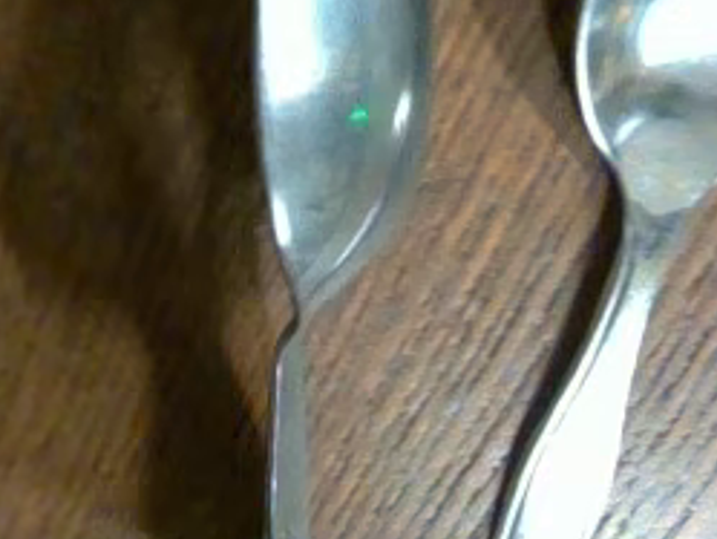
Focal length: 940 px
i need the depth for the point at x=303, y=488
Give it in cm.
9.9 centimetres

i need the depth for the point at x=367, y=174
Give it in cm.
8.2 centimetres

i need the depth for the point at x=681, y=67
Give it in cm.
8.4 centimetres

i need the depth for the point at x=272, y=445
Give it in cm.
9.6 centimetres

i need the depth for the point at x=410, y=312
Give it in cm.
9.3 centimetres

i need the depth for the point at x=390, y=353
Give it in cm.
9.4 centimetres

